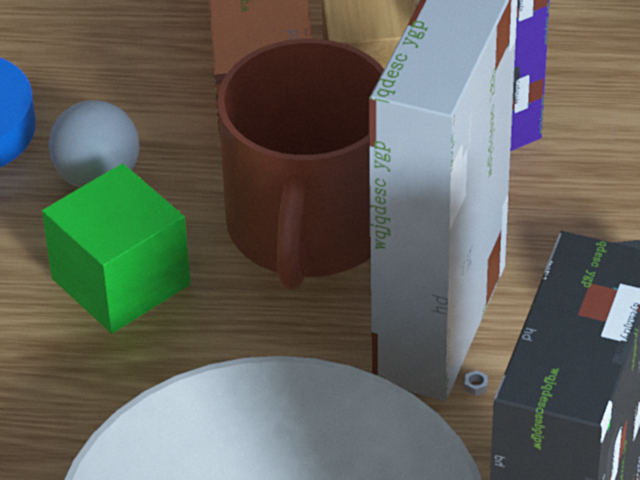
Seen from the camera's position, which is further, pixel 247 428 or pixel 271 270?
pixel 271 270

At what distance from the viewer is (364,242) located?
1.171m

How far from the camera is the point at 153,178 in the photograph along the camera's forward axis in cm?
122.1

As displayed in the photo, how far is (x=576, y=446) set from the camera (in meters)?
0.880

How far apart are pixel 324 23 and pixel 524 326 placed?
1.254 feet

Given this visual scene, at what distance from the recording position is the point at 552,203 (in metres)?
1.204

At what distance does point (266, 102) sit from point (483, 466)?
0.212m

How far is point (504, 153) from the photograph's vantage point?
3.646 feet

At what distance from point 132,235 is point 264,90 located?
0.104m

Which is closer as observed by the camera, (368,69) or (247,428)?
(247,428)

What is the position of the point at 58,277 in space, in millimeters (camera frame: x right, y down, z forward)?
(-120, 17, 1169)

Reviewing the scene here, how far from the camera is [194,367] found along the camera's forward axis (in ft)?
3.733

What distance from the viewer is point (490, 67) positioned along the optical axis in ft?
3.414

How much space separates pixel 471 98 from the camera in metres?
1.021

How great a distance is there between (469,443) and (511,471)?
0.665ft

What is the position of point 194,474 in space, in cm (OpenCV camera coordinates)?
(-5.3, 9.9, 107.4)
